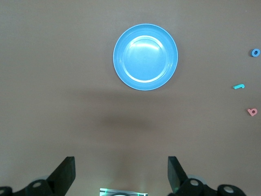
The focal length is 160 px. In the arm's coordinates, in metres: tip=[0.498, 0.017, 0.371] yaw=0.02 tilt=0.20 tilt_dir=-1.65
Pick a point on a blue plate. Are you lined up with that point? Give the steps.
Blue plate: pixel (145, 57)
Spot straight below the gripper: (130, 87)
Offset right in the image ≈ 0.048 m
Offset up in the image ≈ 0.092 m
Image right, in the arm's axes = (cos(yaw), sin(yaw)) = (cos(0.02), sin(0.02)) = (1.000, 0.020)
Image up, in the arm's axes = (-sin(yaw), cos(yaw)) = (-0.020, 1.000)
Move = offset right × image right + offset up × image up = 0.048 × (1.000, 0.020) + 0.092 × (-0.020, 1.000) = (0.046, 0.093) m
Goal = tip + move = (0.498, 0.017) + (0.046, 0.093) = (0.544, 0.110) m
Length of the move = √(0.046² + 0.093²) = 0.104 m
Lined up (within 0.02 m)? 0.104 ≥ 0.02, so no
